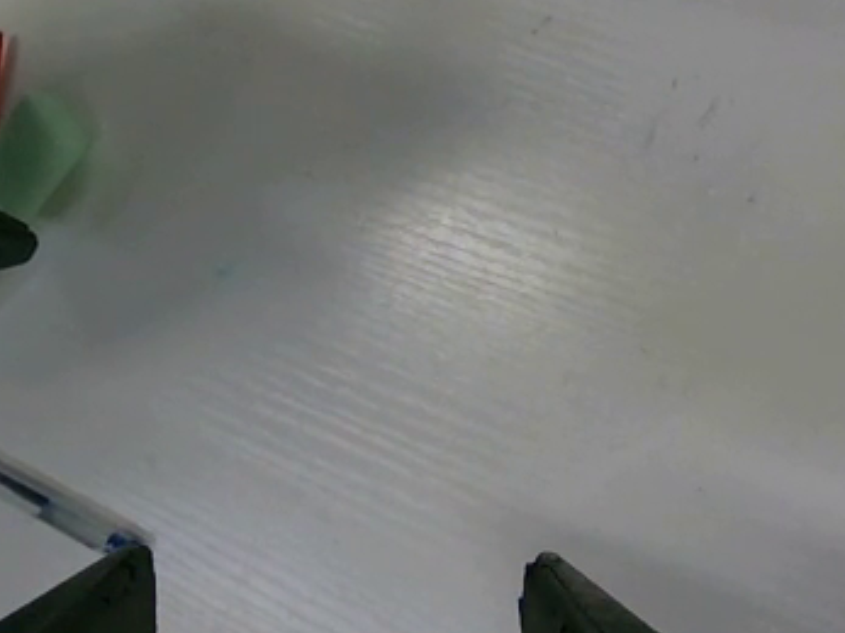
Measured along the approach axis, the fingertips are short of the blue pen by 91 mm.
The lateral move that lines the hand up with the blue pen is 83 mm to the left.
